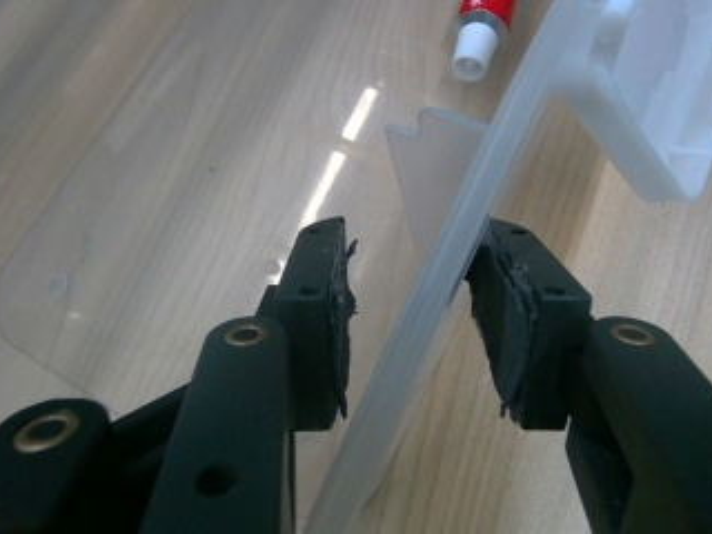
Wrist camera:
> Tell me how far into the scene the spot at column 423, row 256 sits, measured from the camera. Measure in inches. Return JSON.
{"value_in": 6.7}
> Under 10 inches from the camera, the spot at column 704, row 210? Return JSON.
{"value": true}
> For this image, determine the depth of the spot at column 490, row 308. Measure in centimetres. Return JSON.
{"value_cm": 9.2}
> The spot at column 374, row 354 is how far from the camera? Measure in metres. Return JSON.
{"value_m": 0.166}
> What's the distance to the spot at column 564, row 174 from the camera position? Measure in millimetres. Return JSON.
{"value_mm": 174}
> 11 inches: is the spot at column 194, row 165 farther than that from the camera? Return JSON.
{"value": false}
